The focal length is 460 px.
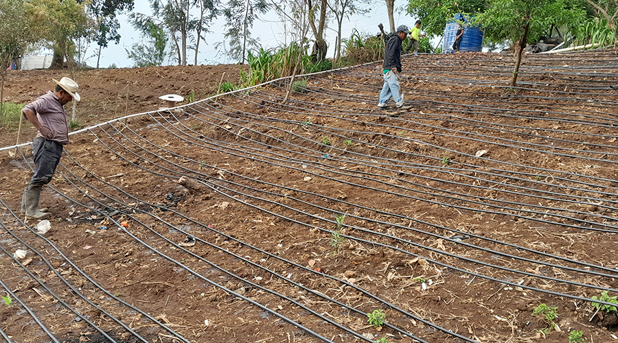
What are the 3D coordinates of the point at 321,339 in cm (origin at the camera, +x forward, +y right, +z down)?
(253, 7, 94)

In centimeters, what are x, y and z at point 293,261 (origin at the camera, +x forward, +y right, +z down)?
(334, -11, 66)

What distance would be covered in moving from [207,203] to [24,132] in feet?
15.7

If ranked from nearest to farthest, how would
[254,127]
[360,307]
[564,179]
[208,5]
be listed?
[360,307], [564,179], [254,127], [208,5]

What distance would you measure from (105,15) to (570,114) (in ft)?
58.5

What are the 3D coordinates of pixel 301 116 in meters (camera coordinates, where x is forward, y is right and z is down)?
(6.67, -0.12, -0.81)

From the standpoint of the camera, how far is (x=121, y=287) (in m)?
3.13

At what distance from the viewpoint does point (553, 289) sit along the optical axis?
109 inches

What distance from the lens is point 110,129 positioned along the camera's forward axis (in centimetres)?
695

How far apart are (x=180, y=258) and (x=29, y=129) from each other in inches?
229

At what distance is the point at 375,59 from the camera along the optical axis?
10.7m

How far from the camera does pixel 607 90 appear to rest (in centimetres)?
585

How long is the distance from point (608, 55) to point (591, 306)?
714 centimetres

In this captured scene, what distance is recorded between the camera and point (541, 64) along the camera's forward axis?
7949mm

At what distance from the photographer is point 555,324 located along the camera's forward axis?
249 centimetres

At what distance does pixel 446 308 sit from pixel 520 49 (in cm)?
447

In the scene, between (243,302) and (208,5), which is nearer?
(243,302)

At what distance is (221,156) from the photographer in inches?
224

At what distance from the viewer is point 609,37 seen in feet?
29.1

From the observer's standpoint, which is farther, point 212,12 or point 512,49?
point 212,12

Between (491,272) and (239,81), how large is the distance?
290 inches

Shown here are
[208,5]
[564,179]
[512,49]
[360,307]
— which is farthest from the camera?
[208,5]

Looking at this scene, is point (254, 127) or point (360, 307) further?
point (254, 127)
